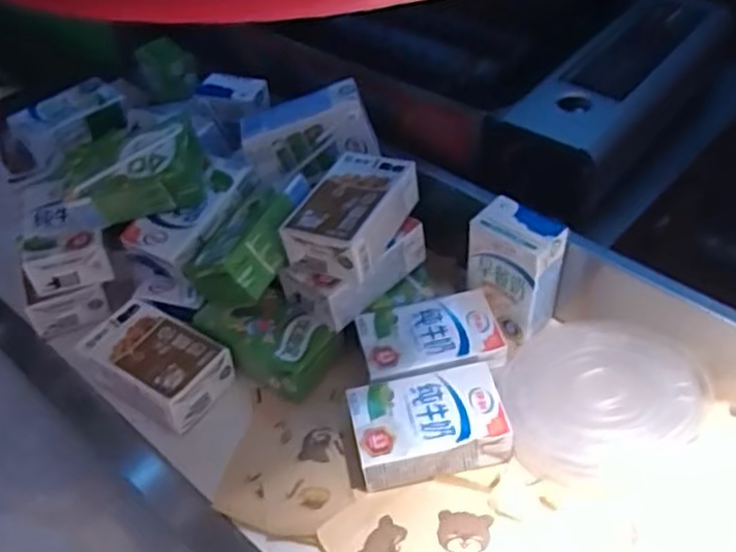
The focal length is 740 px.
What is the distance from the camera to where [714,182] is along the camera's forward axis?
1.39m

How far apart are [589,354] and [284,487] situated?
24.7cm

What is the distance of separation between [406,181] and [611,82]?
214mm

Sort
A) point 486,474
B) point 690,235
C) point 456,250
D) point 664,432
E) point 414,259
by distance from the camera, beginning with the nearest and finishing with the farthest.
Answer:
1. point 664,432
2. point 486,474
3. point 414,259
4. point 456,250
5. point 690,235

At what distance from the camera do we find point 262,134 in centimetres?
62.1

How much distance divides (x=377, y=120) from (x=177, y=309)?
26.4 cm

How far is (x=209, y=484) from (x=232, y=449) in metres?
0.03

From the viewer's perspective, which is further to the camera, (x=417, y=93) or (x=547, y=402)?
(x=417, y=93)

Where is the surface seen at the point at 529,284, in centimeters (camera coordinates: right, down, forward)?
(12.3, 0.7, 55.9)

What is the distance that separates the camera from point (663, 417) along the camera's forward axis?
0.49m

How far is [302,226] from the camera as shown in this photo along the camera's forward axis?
1.822 ft

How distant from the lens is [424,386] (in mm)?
537

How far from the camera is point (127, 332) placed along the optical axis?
59.4 cm

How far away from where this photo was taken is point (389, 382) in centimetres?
54.2

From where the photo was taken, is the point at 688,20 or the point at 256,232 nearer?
the point at 256,232

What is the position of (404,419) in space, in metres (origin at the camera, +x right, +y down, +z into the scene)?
(0.026, 0.101, 0.521)

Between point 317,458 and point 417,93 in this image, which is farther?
point 417,93

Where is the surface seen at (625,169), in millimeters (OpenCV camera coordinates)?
(224, -93, 640)

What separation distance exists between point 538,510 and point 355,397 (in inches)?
5.84

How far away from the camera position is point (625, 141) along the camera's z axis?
2.031 ft

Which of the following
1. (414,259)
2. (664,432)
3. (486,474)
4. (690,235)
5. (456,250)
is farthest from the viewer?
(690,235)

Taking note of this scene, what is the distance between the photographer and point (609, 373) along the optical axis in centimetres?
53.4

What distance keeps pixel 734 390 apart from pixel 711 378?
0.072 ft
